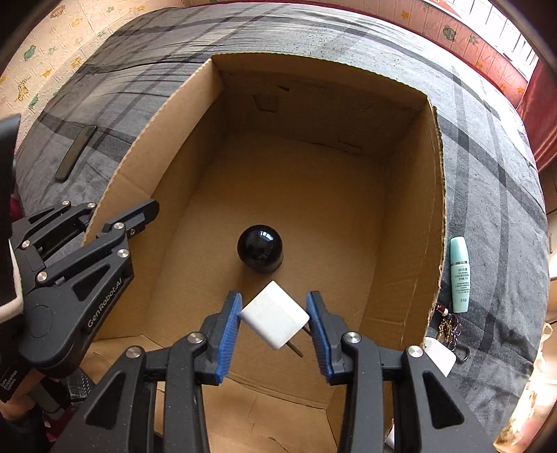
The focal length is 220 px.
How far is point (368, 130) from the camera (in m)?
0.188
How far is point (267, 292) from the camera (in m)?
0.106
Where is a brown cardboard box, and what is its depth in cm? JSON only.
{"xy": [433, 195], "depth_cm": 10.8}
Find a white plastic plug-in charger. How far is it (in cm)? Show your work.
Position in the image: (275, 319)
Endpoints: (257, 334), (292, 298)
Apparent size = sqrt((292 - 257)^2 + (334 - 298)^2) = 50 px
Actual size: about 2.5 cm
Depth = focal length * actual size / apparent size = 220 * 2.5 / 50 = 11.0 cm
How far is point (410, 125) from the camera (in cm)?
15.6
